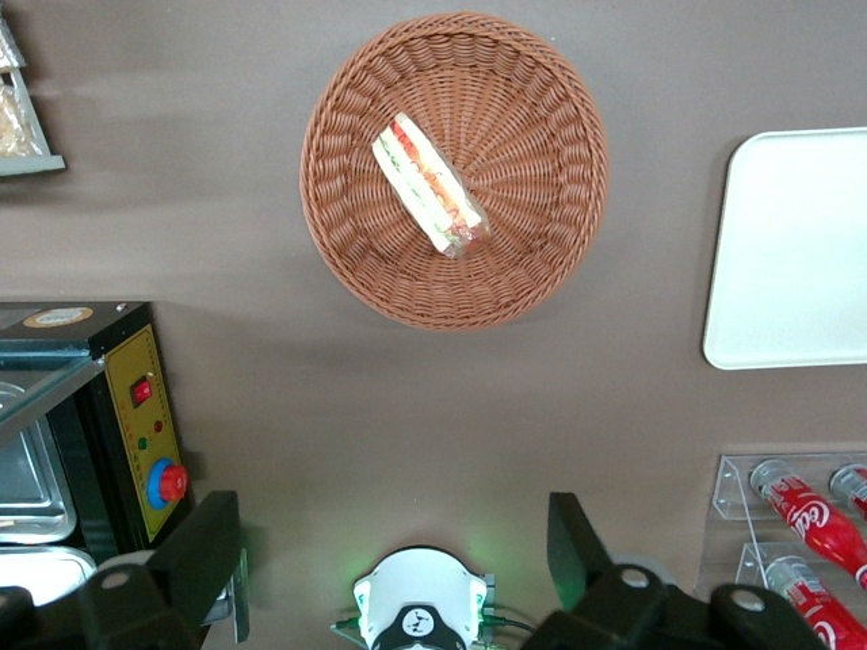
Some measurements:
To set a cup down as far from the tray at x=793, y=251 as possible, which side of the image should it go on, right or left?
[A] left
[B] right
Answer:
[A]
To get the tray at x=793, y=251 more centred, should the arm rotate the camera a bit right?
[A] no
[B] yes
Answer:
[B]
